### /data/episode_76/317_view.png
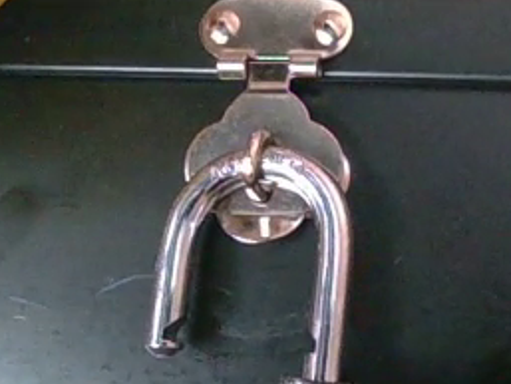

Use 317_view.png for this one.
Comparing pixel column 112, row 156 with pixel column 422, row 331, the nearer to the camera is pixel column 422, row 331.
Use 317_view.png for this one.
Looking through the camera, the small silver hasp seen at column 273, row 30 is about 115 mm away.
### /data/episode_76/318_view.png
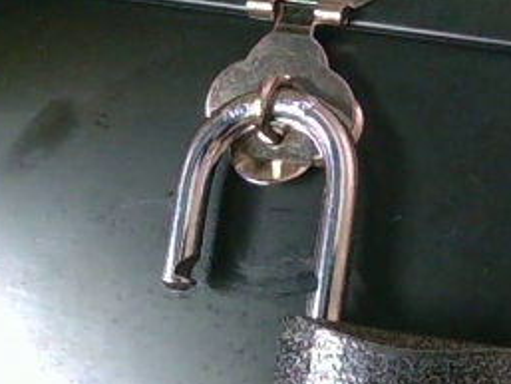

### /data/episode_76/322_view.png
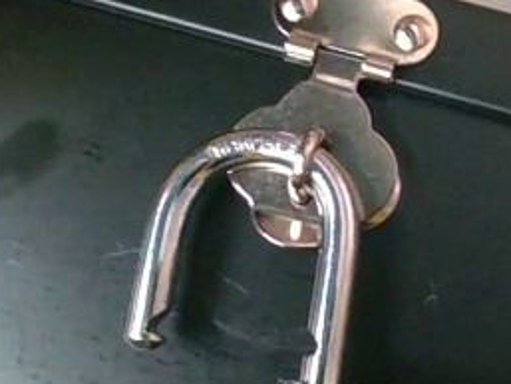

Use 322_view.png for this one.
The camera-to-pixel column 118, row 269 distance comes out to 105 mm.
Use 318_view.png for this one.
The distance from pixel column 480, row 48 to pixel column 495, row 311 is 37 mm.
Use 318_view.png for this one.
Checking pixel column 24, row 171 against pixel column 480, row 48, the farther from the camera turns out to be pixel column 24, row 171.
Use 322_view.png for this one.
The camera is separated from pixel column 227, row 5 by 109 mm.
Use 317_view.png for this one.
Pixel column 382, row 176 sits 108 mm from the camera.
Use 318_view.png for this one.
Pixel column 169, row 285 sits 109 mm from the camera.
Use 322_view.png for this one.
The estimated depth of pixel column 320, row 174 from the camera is 97 mm.
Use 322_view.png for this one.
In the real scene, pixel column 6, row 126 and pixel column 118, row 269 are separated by 26 mm, point to point.
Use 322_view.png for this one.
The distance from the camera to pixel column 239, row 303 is 105 mm.
